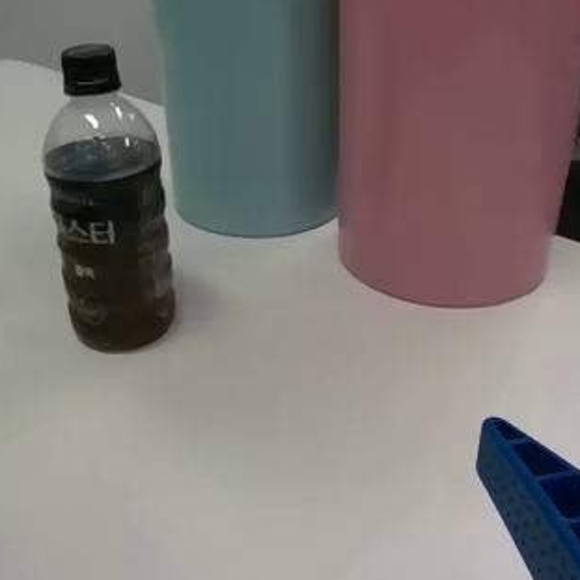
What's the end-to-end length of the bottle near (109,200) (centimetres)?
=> 18.4 centimetres
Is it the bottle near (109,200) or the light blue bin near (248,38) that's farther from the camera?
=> The light blue bin
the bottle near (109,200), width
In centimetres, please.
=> 6.4 centimetres
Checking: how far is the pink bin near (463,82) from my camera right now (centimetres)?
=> 40.9 centimetres
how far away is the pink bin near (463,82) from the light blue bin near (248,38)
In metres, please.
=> 0.156 metres
